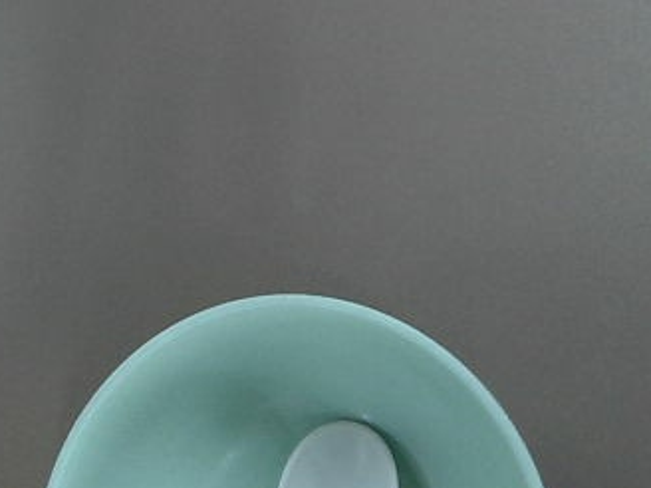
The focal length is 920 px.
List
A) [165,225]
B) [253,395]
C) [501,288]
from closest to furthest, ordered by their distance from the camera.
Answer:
[253,395]
[501,288]
[165,225]

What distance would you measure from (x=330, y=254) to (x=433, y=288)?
0.036 m

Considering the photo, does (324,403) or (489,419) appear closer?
(489,419)

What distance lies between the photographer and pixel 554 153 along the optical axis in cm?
31.9

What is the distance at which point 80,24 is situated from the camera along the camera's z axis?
0.366 m

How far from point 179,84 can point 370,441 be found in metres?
0.154

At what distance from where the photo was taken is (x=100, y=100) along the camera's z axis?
0.353 metres

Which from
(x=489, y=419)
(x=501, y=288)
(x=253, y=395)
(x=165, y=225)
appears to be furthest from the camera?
(x=165, y=225)

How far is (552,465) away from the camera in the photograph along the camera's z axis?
11.42 inches

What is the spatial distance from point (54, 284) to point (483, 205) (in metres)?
0.156

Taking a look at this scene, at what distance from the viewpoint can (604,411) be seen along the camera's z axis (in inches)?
11.52

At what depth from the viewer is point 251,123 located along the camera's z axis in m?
0.340

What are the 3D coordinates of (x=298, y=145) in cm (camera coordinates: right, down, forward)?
(-1.0, -3.6, 33.4)

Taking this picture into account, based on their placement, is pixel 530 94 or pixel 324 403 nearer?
pixel 324 403

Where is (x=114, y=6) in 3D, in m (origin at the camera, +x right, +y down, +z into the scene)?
(-0.087, -0.098, 0.366)

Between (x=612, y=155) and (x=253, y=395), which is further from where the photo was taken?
(x=612, y=155)

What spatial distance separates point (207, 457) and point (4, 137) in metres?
0.158

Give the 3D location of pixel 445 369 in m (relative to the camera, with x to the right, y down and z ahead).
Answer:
(0.031, 0.032, 0.247)

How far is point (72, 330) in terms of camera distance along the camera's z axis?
326mm

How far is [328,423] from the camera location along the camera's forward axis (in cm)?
28.7

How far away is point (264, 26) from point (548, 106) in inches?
4.32

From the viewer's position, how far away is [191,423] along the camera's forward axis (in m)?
0.279

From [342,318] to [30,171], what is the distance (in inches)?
6.27
